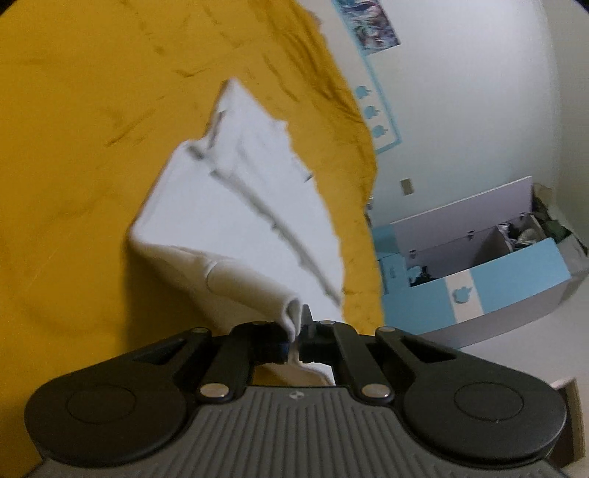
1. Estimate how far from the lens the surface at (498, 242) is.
6.2 feet
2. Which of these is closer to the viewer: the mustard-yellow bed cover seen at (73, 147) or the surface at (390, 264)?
the mustard-yellow bed cover seen at (73, 147)
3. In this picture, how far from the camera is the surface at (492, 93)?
5.1 feet
